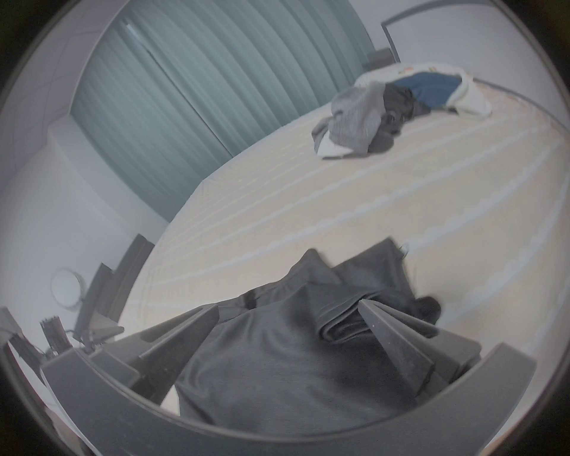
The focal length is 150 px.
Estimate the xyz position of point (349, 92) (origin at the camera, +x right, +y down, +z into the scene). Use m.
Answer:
(0.146, -0.304, 0.258)

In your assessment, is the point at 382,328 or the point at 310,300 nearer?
the point at 382,328

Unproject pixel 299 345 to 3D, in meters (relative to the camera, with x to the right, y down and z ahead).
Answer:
(0.013, 0.103, 0.116)

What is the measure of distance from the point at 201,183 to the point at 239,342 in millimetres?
1481

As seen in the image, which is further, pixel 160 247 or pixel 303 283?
pixel 160 247

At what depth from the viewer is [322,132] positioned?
0.358 meters

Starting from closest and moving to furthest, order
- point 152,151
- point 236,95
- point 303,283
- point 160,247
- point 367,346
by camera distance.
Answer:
point 367,346 < point 303,283 < point 160,247 < point 236,95 < point 152,151

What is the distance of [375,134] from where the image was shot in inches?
8.85

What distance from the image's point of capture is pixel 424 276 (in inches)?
4.21

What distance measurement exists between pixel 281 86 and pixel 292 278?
59.71 inches

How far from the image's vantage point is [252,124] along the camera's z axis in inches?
49.26

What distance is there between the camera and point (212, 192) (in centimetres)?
74.8

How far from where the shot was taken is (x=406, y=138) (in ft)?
0.769

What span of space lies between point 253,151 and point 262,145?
7.1 centimetres

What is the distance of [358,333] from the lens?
0.099 m

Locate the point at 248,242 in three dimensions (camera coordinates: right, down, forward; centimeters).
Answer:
(-6.8, 2.6, 28.3)

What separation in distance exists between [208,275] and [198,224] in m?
0.319

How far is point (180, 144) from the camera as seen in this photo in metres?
1.322

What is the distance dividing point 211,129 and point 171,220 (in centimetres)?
160.7

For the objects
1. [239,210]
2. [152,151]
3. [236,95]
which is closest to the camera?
[239,210]

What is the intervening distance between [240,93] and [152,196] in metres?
1.813

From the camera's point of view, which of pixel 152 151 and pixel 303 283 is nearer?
pixel 303 283

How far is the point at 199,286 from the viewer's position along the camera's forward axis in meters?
0.277
